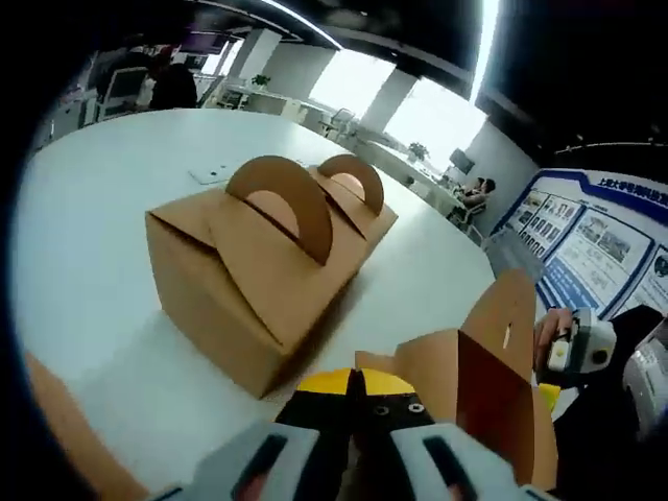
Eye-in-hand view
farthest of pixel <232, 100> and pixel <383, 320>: Pixel <232, 100>
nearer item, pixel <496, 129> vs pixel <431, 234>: Pixel <431, 234>
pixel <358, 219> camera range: 15.7 cm
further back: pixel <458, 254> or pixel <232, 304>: Pixel <458, 254>
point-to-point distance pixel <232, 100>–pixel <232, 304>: 428.2 cm
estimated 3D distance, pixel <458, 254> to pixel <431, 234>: 10.0 cm
